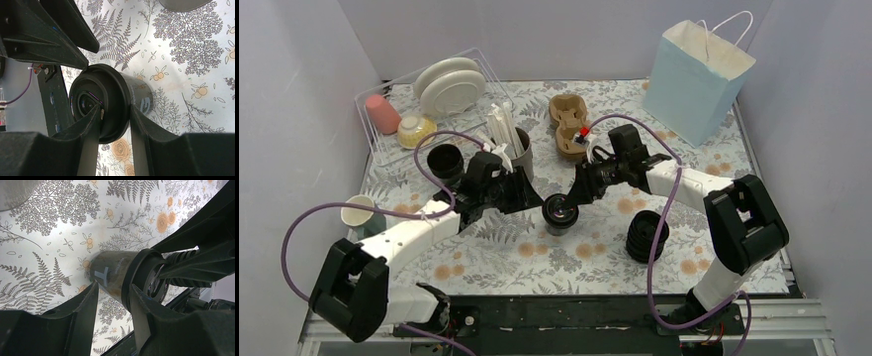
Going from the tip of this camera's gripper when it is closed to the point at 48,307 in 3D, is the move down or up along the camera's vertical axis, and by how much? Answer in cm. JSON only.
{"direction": "down", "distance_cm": 3.7}

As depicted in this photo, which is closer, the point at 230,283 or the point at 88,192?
the point at 88,192

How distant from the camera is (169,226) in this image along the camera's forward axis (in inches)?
14.03

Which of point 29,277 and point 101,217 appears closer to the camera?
point 29,277

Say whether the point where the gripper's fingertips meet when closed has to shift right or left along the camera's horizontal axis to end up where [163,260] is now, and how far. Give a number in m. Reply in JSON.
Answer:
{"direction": "right", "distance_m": 0.059}

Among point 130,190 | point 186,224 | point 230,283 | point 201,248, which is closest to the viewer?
point 186,224

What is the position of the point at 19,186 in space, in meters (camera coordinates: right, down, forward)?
(-0.104, -0.090, 0.155)

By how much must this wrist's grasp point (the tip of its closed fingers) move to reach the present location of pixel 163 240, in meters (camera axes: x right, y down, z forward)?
(0.063, -0.054, 0.032)

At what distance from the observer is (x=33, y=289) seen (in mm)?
190

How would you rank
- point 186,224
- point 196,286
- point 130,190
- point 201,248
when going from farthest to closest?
point 196,286
point 130,190
point 201,248
point 186,224

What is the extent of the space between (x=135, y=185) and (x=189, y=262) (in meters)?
0.186

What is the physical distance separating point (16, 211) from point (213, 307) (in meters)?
0.516

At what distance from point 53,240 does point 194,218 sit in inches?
7.00

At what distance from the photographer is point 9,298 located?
175 millimetres

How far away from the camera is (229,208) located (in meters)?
0.146

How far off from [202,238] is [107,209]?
5.83 inches

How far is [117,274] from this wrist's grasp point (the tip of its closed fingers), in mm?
26

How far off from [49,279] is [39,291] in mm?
20

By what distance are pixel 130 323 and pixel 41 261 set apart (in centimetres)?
24.0

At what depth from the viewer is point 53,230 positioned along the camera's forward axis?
0.626 ft

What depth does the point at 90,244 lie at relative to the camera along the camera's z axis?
0.755 feet

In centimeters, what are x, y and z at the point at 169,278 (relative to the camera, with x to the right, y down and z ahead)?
(7.2, 1.2, 19.0)

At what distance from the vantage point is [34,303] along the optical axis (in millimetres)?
194

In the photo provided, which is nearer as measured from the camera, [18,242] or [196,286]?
[18,242]

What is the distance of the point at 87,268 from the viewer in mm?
235

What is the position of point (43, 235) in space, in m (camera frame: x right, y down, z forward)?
(-0.092, -0.044, 0.185)

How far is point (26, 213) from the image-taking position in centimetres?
16.9
